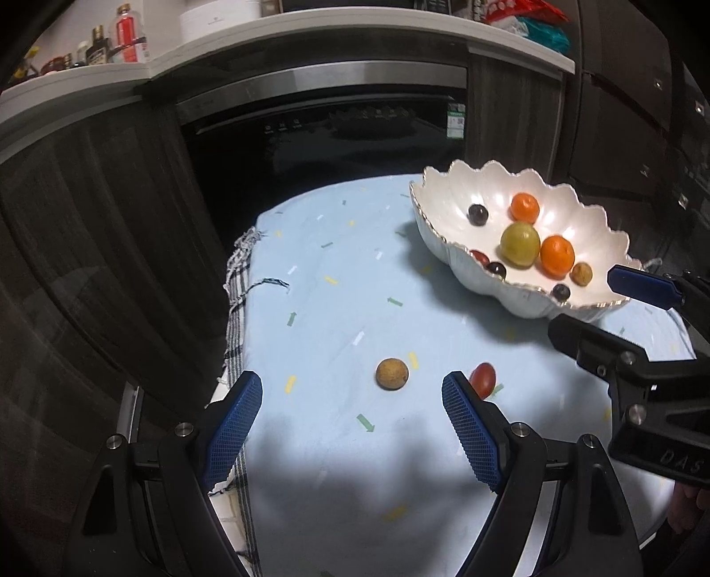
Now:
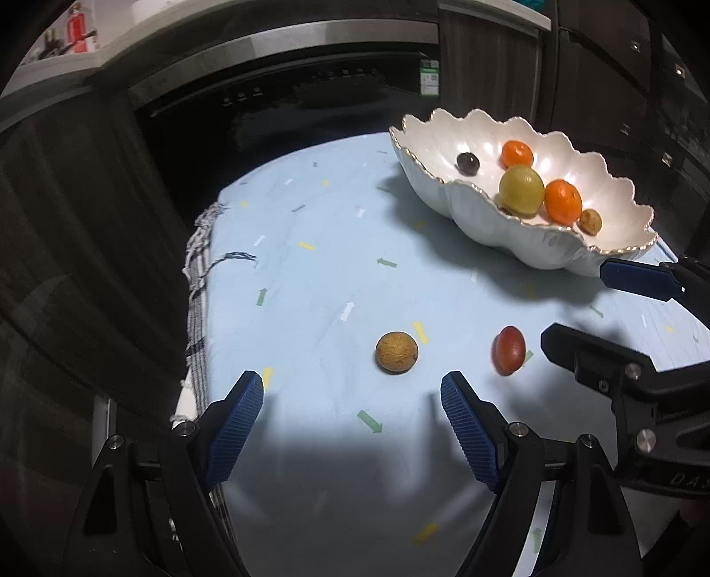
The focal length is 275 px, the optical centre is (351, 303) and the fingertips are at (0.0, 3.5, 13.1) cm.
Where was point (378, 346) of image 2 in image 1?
[378, 368]
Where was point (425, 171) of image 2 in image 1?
[433, 230]
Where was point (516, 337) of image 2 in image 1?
[489, 372]
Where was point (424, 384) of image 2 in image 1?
[410, 399]
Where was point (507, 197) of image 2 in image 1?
[506, 250]
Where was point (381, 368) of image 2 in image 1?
[379, 384]
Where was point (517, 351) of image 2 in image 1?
[487, 383]
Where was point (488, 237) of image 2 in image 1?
[479, 288]
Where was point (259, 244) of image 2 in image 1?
[292, 273]
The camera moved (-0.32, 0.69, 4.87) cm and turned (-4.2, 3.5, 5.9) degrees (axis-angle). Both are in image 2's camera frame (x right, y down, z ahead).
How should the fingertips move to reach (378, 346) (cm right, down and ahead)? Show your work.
In image 1: (378, 368)
Lens distortion: small
With the camera's turn undone = (378, 368) rotated by (4.2, -3.5, -5.9) degrees = (366, 345)
Parallax in x = 366 - 378 = -12 px
Pixels from centre = 366 - 351 = 15 px
Depth = (focal length * move right - pixels from centre * move ahead) / parallax = (275 * (-0.32) - 15 * 4.87) / (-12) = (-88 - 73.05) / (-12) = -161.05 / (-12) = 13.4 cm
Right of the camera = (x - centre x) * depth / focal length = (378 - 351) * 13.4 / 275 = 1.3 cm
Down from the camera = (y - centre y) * depth / focal length = (346 - 303) * 13.4 / 275 = 2.1 cm
From the fingertips = (right, down, depth) - fingertips = (1.3, 2.1, 13.4) - (0.0, 3.5, 13.1) = (1.3, -1.4, 0.3) cm
Is that point where the fingertips would close? maybe
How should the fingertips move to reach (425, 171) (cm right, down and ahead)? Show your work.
In image 1: (433, 230)
Lens distortion: too large to triangulate
Depth: about 16.7 cm
Right of the camera: about 5.1 cm
Down from the camera: about -9.0 cm
From the fingertips = (right, down, depth) - fingertips = (5.1, -9.0, 16.7) - (0.0, 3.5, 13.1) = (5.1, -12.5, 3.6) cm
Is that point where the fingertips would close? no
